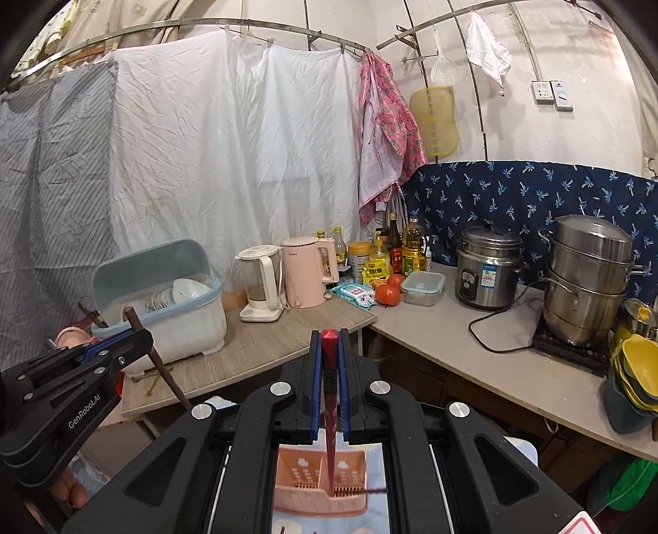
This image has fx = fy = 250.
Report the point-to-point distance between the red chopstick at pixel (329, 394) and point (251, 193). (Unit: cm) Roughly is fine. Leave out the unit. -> 87
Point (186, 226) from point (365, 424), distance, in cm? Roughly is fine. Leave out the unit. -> 87
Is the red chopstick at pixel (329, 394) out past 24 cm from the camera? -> no
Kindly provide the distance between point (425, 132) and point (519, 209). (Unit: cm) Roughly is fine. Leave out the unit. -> 64
